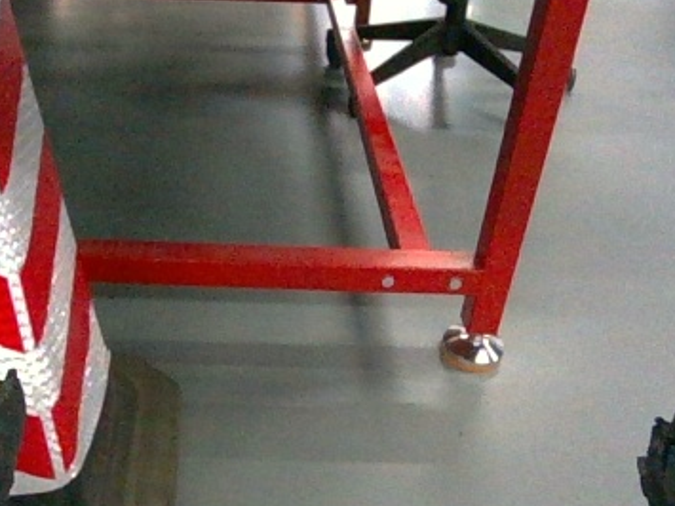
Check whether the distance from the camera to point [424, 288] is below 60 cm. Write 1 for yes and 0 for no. 0
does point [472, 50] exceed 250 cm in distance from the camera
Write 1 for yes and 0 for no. 0
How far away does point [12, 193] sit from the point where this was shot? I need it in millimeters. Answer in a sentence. The estimated depth of point [12, 193] from the camera is 531 mm.
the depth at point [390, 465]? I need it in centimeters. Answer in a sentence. The camera is separated from point [390, 465] by 84.4 cm.
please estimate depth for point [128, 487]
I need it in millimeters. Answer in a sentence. Along the camera's viewing axis, point [128, 487] is 730 mm out.
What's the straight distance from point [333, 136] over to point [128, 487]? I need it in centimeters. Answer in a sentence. As the crow flies, point [333, 136] to point [128, 487] is 95.6 cm.
